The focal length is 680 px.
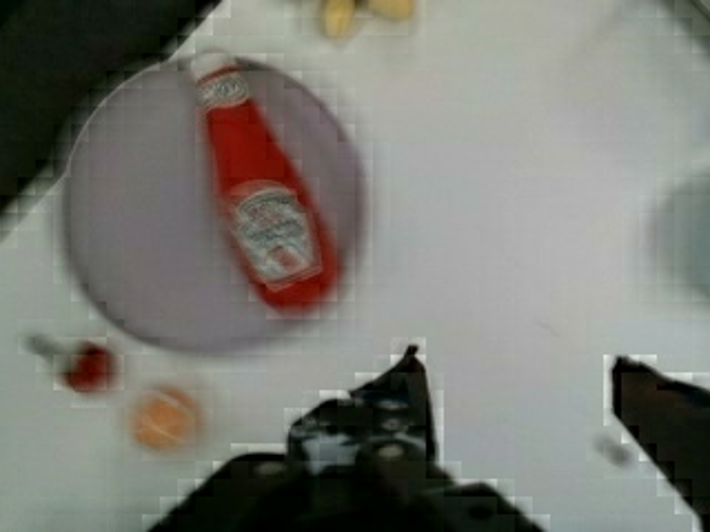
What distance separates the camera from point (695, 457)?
0.138m

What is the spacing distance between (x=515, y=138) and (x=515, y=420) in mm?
234

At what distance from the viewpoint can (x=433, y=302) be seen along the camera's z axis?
0.564 meters

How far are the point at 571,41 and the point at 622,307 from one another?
226 mm

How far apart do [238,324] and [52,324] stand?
151 millimetres

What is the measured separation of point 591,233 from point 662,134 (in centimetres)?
10.2

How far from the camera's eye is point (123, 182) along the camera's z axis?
22.48 inches

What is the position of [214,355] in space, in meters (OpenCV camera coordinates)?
(-0.115, 0.074, 0.571)

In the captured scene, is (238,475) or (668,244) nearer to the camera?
(238,475)

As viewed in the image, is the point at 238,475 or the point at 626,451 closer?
the point at 238,475

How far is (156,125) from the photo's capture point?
0.572 m

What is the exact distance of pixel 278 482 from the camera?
10.1cm

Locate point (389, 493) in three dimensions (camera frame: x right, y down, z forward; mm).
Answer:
(5, 32, 97)

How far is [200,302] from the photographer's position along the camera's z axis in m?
0.573

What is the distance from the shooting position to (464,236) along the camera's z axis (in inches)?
22.18

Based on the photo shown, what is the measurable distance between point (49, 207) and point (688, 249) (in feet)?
1.734

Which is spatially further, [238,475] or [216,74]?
[216,74]

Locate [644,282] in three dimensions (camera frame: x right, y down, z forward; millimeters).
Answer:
(240, 14, 557)

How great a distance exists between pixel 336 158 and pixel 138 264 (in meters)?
0.183

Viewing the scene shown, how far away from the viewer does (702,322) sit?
0.555 meters

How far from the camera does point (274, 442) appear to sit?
1.866 ft
